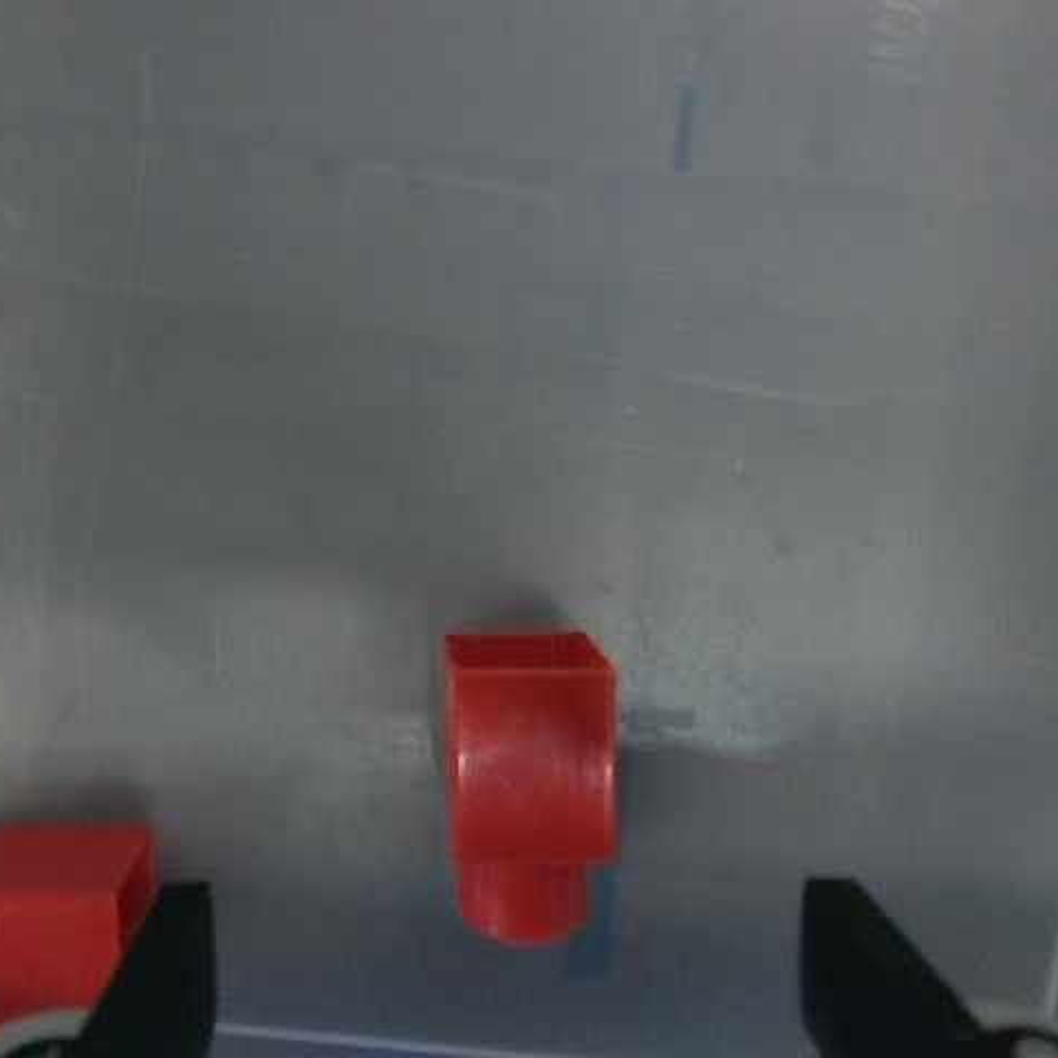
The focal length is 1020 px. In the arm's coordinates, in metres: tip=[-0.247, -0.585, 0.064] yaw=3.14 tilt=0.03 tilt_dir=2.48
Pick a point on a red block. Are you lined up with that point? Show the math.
Red block: at (530, 803)
Going straight down, the gripper lands at: (497, 826)
Offset right in the image: about 0.006 m
Offset up in the image: about 0.005 m
Image right, in the arm's axes = (cos(yaw), sin(yaw)) = (cos(3.14), sin(3.14)) = (-1.000, 0.002)
Image up, in the arm's axes = (-sin(yaw), cos(yaw)) = (-0.002, -1.000)
Move = offset right * image right + offset up * image up = 0.006 * (-1.000, 0.002) + 0.005 * (-0.002, -1.000) = (-0.006, -0.005) m
New position = tip + move = (-0.247, -0.585) + (-0.006, -0.005) = (-0.253, -0.590) m
Distance to move = sqrt((-0.006)^2 + (-0.005)^2) = 0.008 m
Lined up (within 0.02 m)? 0.008 < 0.02, so yes
